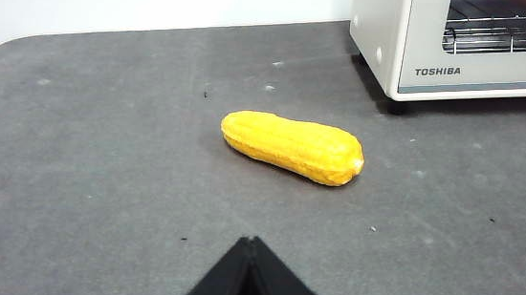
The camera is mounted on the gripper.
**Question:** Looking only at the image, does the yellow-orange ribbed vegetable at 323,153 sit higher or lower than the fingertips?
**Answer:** Higher.

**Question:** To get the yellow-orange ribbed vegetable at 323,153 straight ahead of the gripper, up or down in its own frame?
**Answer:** Down.

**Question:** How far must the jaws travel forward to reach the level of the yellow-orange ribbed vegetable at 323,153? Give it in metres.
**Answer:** 0.204 m.

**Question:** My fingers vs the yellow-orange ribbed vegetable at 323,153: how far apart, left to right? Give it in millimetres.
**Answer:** Right: 55 mm.

